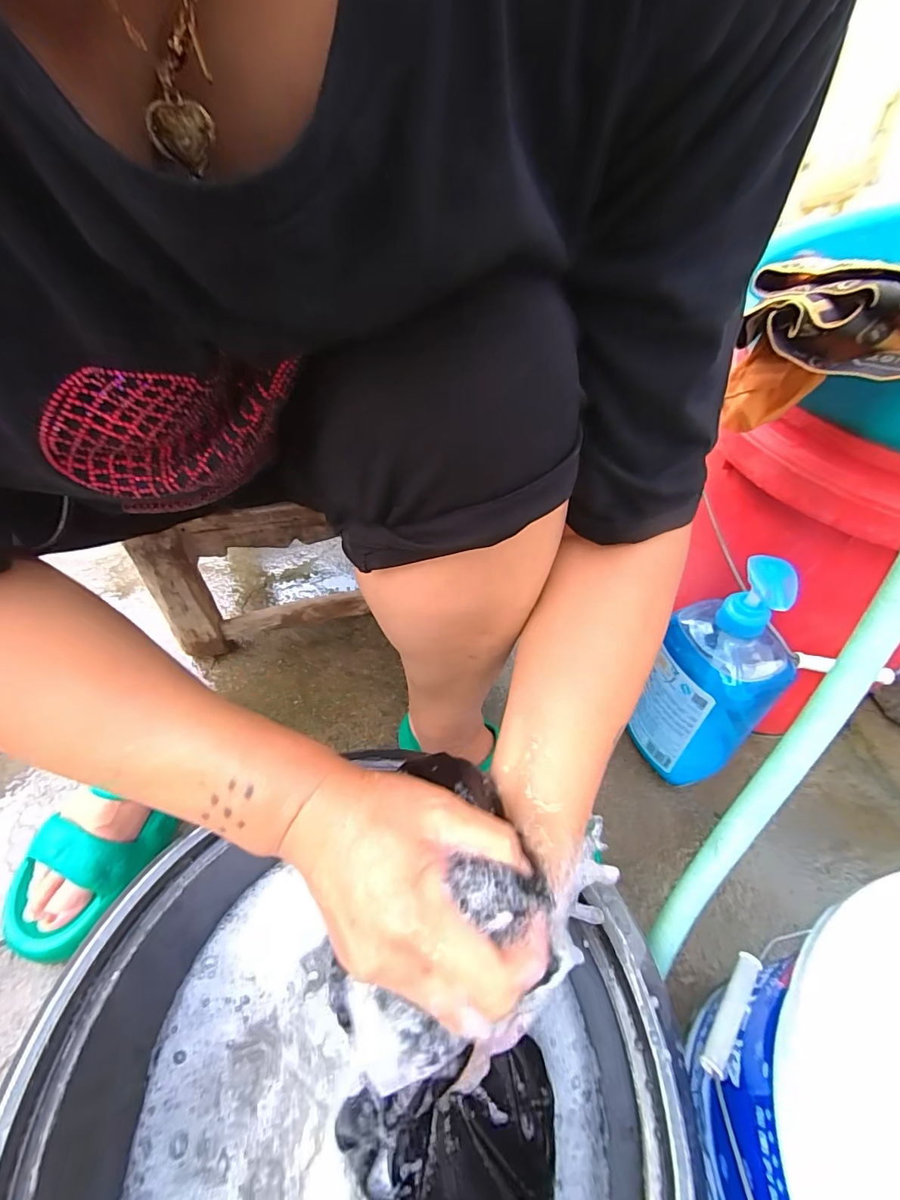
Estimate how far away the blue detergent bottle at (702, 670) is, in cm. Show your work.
Opposite edges: (795, 568), (643, 757)
Actual size ≈ 24.0 cm
Size in the image = √((795 - 643)² + (757 - 568)²) = 243 px
Focal length ≈ 460 px
Distance from the camera = focal length · actual size / size in the image = 460 · 24.0 / 243 = 45.4 cm
